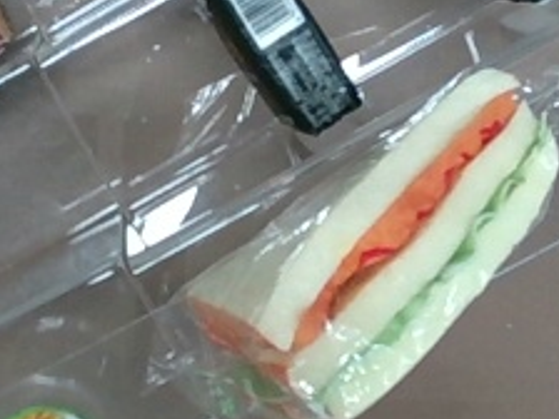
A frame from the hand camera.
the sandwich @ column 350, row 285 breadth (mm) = 53
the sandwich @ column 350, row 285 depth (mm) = 284
